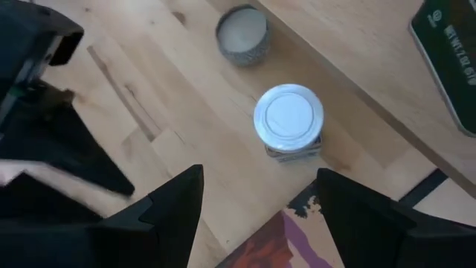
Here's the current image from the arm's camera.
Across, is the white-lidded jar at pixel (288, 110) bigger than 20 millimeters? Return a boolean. True
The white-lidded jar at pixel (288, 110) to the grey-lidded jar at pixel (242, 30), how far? The grey-lidded jar at pixel (242, 30) lies at a distance from the white-lidded jar at pixel (288, 110) of about 145 millimeters.
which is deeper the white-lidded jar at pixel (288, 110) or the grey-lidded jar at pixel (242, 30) From the camera's viewpoint, the farther of the white-lidded jar at pixel (288, 110) and the grey-lidded jar at pixel (242, 30) is the grey-lidded jar.
